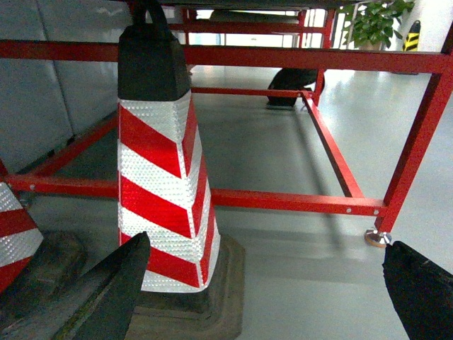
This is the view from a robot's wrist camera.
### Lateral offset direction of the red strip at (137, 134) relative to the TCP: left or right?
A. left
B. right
A

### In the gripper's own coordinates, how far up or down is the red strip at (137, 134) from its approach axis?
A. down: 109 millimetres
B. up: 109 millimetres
A

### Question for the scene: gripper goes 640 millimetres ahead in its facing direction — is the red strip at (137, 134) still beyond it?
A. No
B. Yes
A

